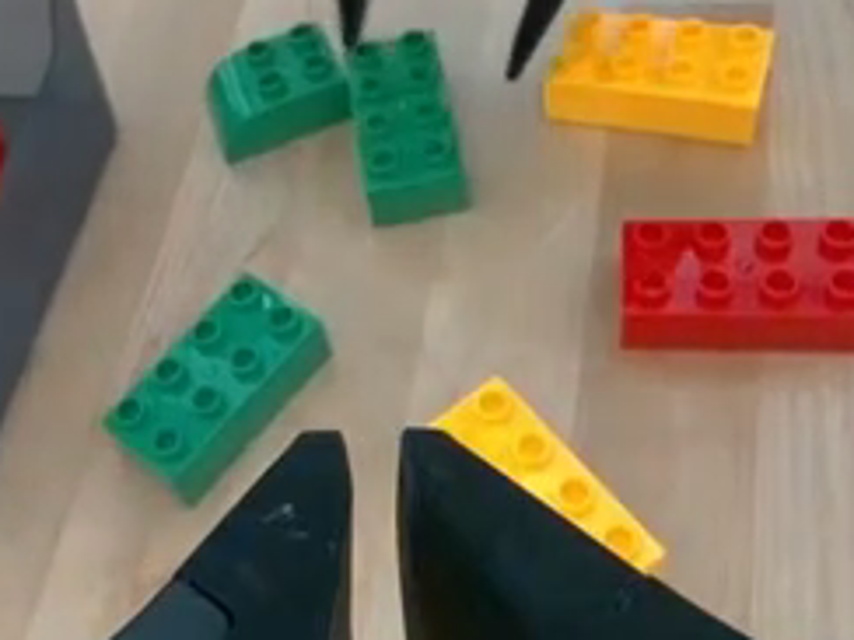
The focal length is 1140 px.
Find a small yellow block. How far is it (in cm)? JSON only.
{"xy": [663, 78], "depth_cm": 34.4}
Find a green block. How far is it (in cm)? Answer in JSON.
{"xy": [211, 393], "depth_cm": 32.2}
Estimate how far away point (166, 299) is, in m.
0.37
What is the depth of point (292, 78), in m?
0.38
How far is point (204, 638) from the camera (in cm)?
6.7
